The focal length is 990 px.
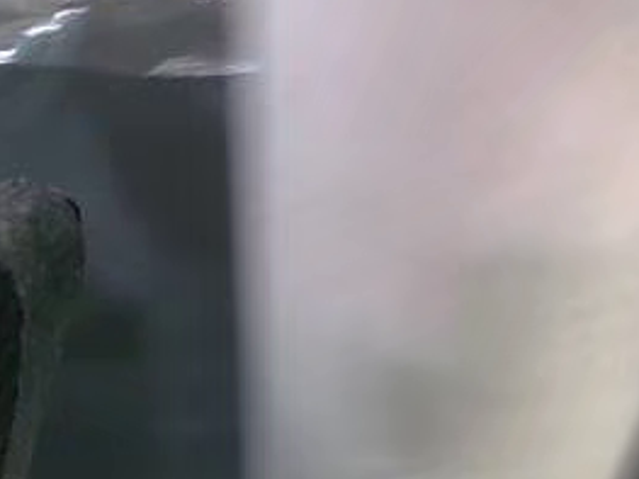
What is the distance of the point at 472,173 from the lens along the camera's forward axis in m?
0.073

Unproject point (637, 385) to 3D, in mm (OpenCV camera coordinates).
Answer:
(28, 13, 91)

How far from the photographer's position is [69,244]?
0.312 ft

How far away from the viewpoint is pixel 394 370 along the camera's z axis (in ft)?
0.296

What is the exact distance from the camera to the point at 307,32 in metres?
0.073

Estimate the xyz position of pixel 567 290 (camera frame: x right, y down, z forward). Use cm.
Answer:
(2.0, 0.4, 8.0)

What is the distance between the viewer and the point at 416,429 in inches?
3.74

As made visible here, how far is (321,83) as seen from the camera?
75mm

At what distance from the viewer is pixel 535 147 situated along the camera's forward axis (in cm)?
7.1

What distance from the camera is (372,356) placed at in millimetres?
90

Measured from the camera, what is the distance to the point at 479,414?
9.1 cm
